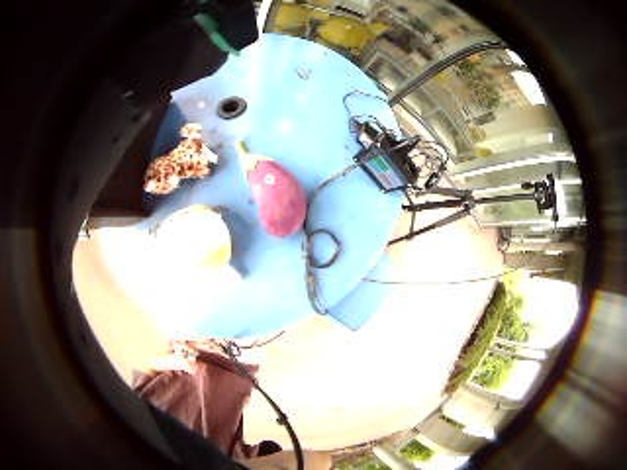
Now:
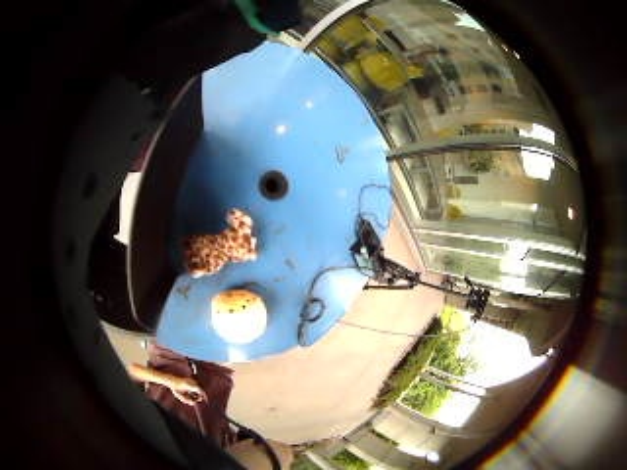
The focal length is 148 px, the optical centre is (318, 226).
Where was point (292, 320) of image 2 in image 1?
[294, 267]
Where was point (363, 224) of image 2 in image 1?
[362, 126]
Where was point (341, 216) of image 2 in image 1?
[328, 121]
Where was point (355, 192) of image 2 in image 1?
[338, 101]
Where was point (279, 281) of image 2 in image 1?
[255, 202]
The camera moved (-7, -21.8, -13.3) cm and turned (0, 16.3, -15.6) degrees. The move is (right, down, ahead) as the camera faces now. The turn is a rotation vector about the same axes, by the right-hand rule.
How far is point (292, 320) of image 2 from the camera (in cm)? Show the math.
Same point in image 1: (294, 267)
Lens distortion: too large to triangulate
Estimated depth ~ 37.9 cm
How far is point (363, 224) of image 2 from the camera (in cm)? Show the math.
Same point in image 1: (362, 126)
Lens distortion: too large to triangulate
Estimated depth ~ 48.4 cm
